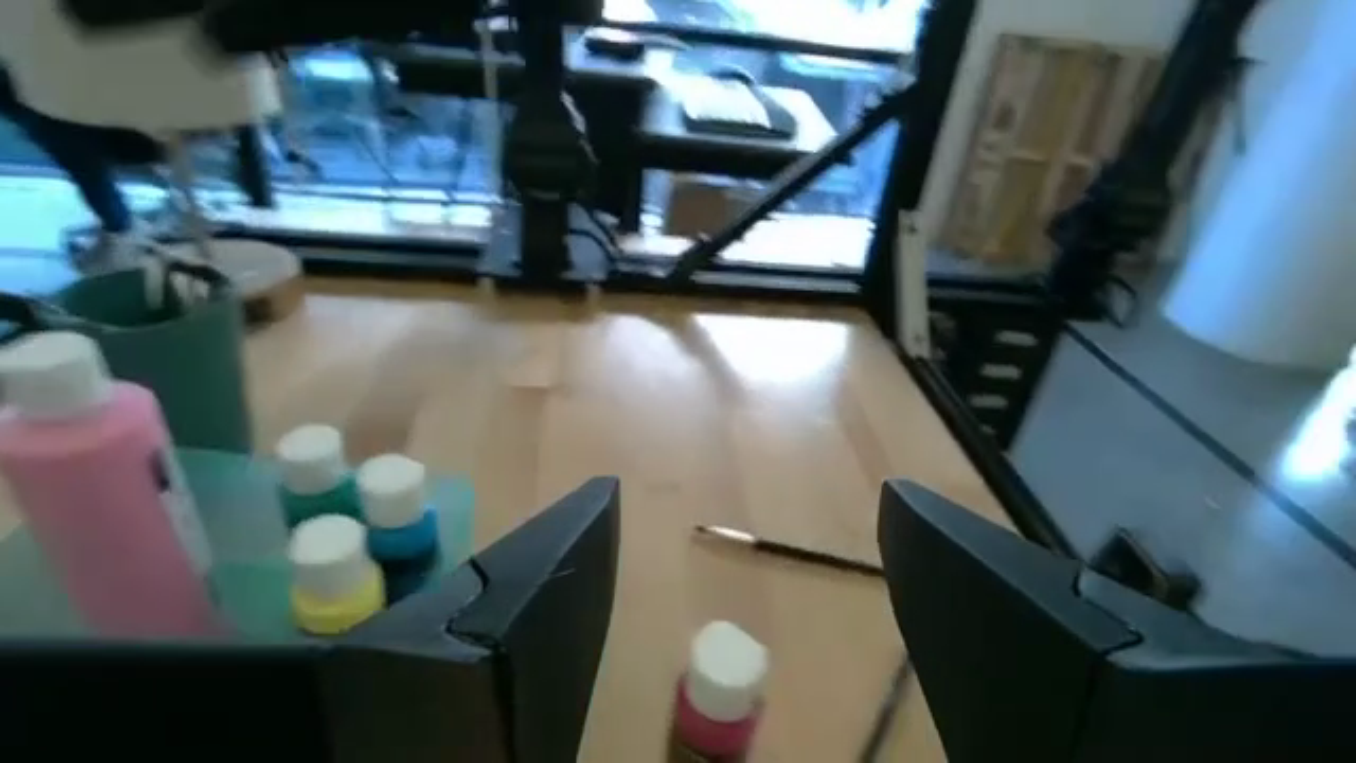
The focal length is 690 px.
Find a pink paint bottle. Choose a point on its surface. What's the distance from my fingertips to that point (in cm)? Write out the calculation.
Where the fingertips would meet: at (748, 508), depth ≈ 11.0 cm
Pink paint bottle: at (717, 706), depth ≈ 23.8 cm
Forward = object depth - fingertip depth = 23.8 - 11.0 = 12.8 cm
Right of the fingertips ≈ 0.1 cm
Down from the fingertips ≈ 9.2 cm
Distance = √(forward² + right² + down²) = √(12.8² + 0.1² + 9.2²) = 15.8 cm
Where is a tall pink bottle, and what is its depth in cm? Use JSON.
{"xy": [92, 473], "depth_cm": 24.8}
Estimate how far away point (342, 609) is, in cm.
26.8
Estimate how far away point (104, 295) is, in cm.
37.9
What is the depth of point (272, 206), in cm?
212.8
